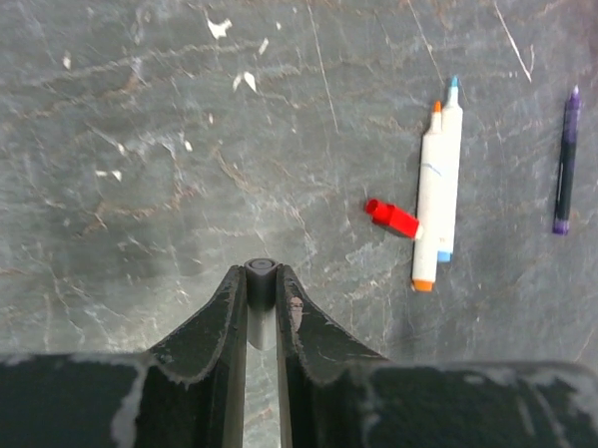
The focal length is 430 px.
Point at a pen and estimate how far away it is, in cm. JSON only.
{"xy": [573, 104], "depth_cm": 34.3}
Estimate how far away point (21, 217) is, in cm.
14.9
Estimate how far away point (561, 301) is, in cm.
37.3
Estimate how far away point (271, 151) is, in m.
0.20
